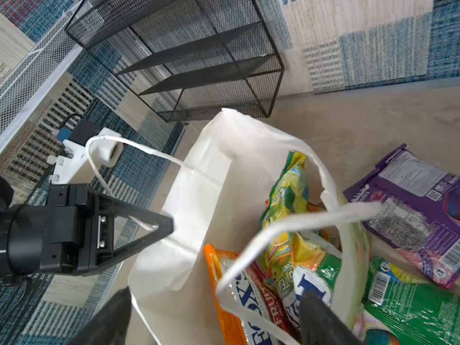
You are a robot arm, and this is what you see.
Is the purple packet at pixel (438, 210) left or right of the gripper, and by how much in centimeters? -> Right 28.7 centimetres
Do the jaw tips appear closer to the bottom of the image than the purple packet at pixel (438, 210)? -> Yes
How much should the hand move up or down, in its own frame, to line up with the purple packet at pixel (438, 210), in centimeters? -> Down 8.9 centimetres
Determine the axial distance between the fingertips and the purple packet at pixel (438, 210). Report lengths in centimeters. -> 18.0 centimetres
